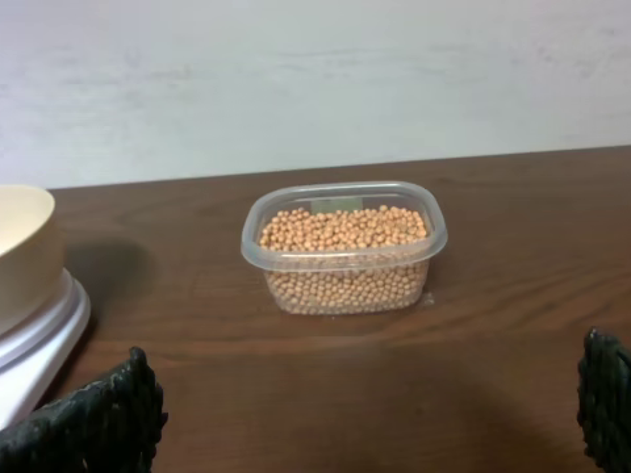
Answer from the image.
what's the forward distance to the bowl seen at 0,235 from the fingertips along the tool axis 25.2 cm
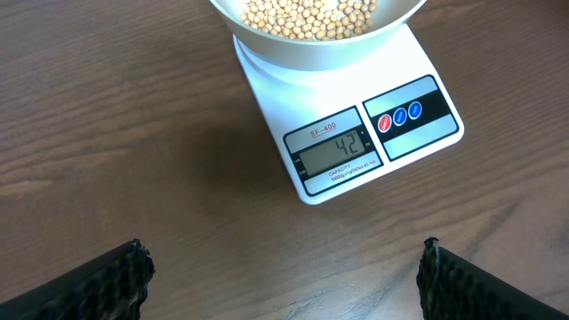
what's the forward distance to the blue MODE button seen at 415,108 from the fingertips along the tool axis 16.6 cm
